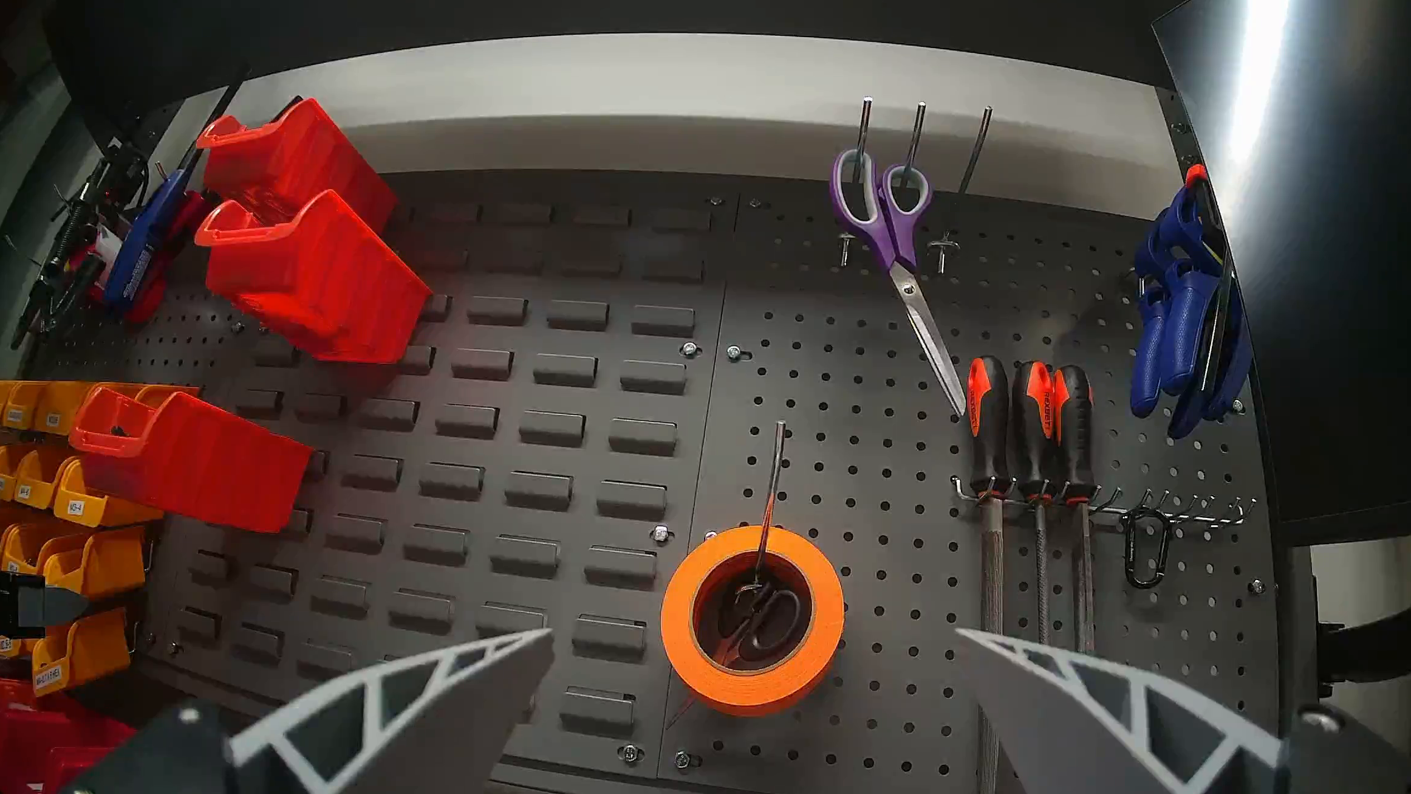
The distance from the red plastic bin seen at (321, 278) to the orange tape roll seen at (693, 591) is 33.4 cm.
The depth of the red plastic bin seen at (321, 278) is 37.0 cm.
